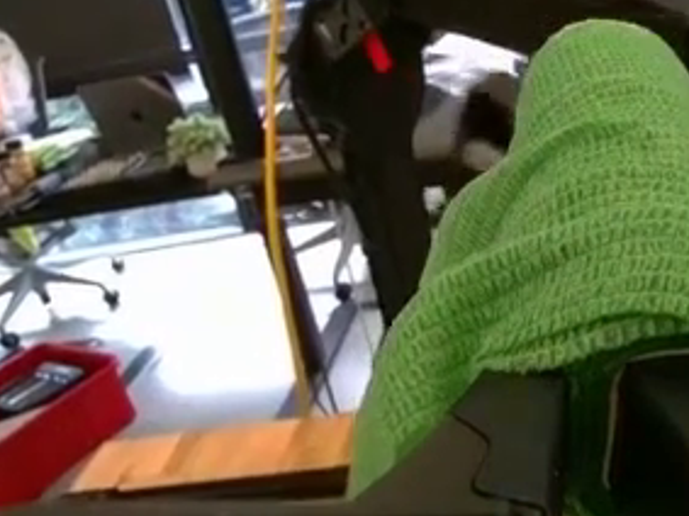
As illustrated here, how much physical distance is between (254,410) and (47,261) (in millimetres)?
1609

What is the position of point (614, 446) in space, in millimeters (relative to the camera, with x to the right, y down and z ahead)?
(32, 23, 90)

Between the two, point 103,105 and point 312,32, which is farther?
point 103,105

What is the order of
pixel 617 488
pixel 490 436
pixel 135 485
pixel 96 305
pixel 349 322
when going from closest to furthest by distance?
pixel 490 436 → pixel 617 488 → pixel 135 485 → pixel 349 322 → pixel 96 305

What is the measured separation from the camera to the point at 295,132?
43.16 inches

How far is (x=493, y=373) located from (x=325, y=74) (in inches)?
16.11

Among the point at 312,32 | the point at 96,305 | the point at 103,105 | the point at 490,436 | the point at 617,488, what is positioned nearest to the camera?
the point at 490,436

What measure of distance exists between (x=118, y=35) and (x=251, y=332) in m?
1.379

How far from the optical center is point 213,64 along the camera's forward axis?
1089mm

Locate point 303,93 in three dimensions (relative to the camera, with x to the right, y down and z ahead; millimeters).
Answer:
(-24, -102, 495)

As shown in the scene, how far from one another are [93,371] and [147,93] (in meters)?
0.918

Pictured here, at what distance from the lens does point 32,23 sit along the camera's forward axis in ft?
11.466

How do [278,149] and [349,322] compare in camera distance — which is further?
[349,322]

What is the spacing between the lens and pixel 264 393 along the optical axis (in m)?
2.681

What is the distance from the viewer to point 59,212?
7.004 feet

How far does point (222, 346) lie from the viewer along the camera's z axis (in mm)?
3063

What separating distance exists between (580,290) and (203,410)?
8.762ft

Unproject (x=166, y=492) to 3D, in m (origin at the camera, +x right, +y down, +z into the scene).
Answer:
(-0.166, 0.227, 0.814)

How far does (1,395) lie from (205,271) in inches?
48.72

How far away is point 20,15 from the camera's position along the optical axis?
349.7cm

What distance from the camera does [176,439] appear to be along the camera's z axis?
908mm

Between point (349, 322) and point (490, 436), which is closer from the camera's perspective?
point (490, 436)

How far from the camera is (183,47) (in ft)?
11.164
